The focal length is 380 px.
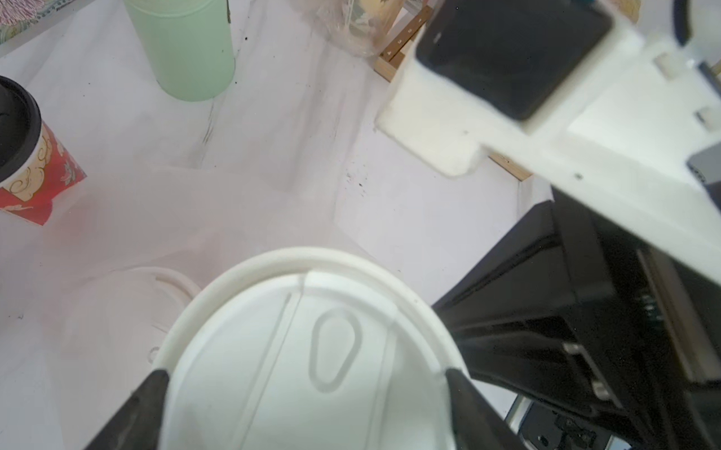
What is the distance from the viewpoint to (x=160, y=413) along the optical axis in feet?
0.279

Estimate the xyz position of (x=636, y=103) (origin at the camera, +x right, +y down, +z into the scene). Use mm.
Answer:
(62, -27, 93)

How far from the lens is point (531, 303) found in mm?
129

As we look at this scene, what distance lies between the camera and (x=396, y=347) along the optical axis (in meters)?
0.096

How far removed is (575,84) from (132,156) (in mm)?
458

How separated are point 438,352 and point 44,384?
1.360ft

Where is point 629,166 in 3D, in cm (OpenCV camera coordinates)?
(6.1, -1.4, 9.6)

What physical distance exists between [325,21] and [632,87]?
48.9 cm

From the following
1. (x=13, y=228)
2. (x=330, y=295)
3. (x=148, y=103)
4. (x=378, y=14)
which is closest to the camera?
(x=330, y=295)

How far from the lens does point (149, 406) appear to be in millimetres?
82

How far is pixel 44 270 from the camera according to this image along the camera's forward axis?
361 mm

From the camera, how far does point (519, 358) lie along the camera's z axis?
0.146 metres

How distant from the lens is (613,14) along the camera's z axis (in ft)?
0.249

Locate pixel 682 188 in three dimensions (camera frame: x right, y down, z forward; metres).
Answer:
(0.076, -0.009, 0.103)

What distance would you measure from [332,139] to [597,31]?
0.417 m

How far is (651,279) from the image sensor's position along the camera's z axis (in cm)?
11.5

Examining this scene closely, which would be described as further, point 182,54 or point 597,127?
point 182,54

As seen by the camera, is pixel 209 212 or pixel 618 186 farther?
pixel 209 212

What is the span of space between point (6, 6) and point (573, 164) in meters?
0.648

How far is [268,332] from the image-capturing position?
0.093 meters

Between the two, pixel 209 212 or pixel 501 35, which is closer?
pixel 501 35

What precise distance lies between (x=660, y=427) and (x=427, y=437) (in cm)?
6.8

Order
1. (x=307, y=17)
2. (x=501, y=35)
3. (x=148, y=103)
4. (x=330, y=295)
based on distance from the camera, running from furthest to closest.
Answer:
1. (x=307, y=17)
2. (x=148, y=103)
3. (x=330, y=295)
4. (x=501, y=35)
